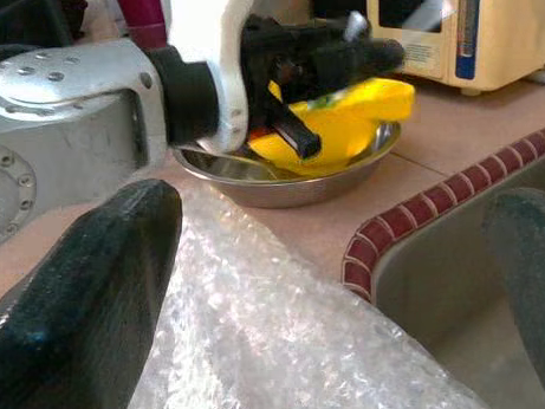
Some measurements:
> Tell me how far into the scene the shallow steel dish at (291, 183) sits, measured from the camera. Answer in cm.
about 28.6 centimetres
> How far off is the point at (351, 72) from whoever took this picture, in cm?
about 23.0 centimetres
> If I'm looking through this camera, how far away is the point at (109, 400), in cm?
about 7.0 centimetres
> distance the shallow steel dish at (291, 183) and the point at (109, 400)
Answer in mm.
about 222 millimetres
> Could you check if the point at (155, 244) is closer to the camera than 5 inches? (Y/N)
Y
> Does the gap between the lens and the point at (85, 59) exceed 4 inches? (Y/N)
Y
